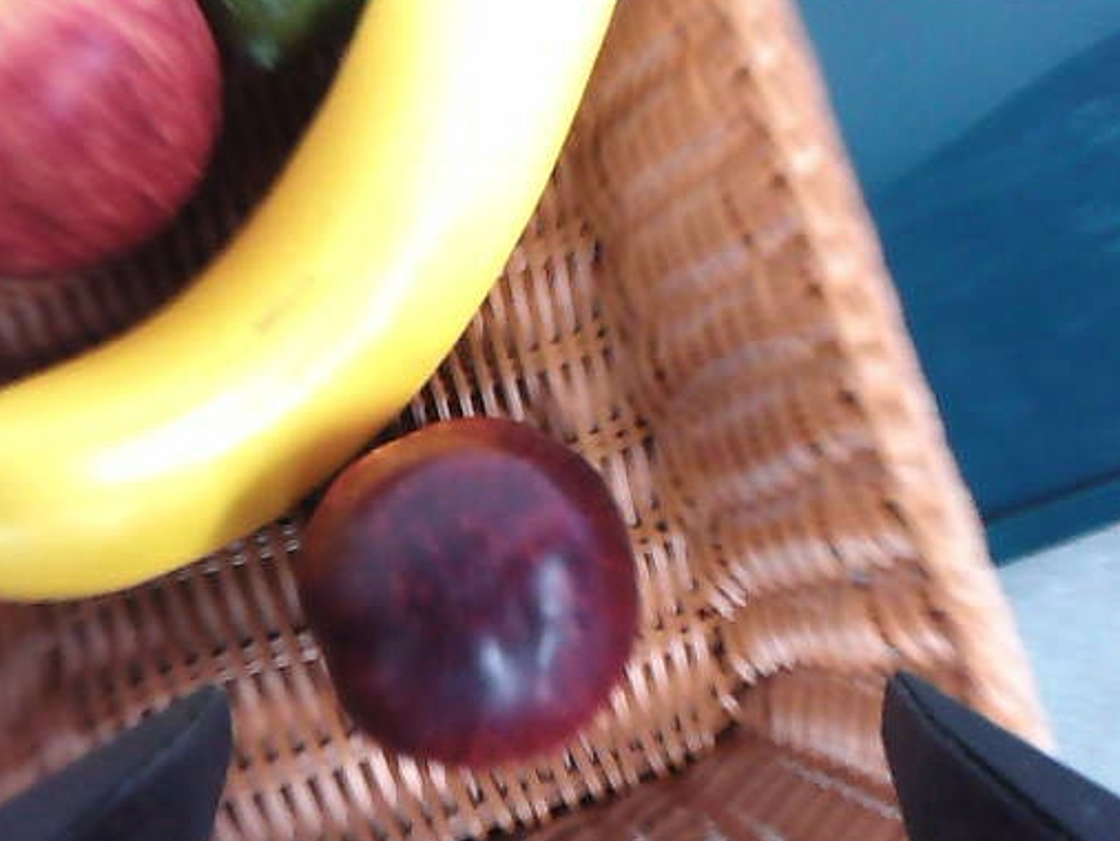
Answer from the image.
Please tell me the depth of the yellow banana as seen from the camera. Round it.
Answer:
17 cm
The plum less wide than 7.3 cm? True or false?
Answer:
True
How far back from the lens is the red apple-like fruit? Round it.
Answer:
15 cm
